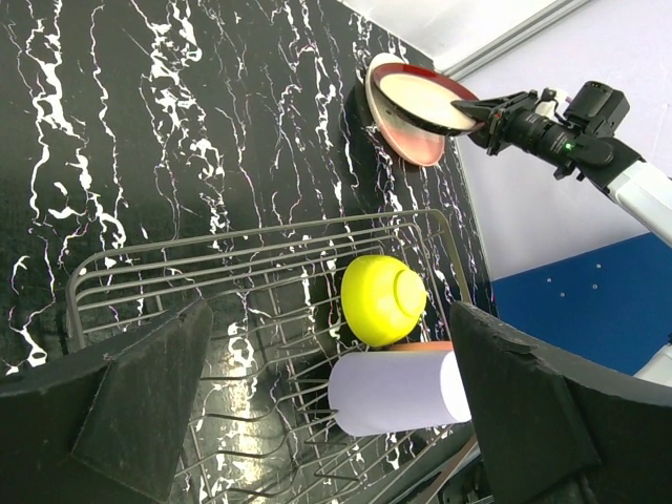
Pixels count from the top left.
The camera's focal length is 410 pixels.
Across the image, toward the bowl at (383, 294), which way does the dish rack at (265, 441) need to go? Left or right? Right
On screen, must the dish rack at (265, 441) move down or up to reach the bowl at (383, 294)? Up
